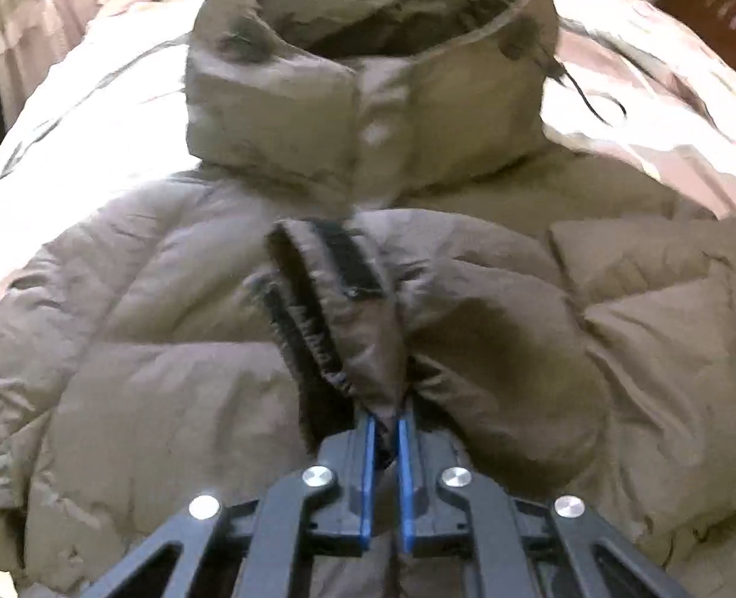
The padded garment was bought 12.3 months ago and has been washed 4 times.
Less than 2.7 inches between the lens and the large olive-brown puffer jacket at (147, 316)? No
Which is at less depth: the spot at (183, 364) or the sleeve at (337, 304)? The sleeve at (337, 304)
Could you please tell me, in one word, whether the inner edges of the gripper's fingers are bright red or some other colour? Blue
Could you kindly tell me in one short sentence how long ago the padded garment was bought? It was bought 12.3 months ago.
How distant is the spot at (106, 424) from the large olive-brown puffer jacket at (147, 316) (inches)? 2.5 inches
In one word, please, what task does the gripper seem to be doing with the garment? Folding
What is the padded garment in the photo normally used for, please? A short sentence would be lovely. It is worn to keep a person warm in cold weather.
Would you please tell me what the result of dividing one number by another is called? The quotient
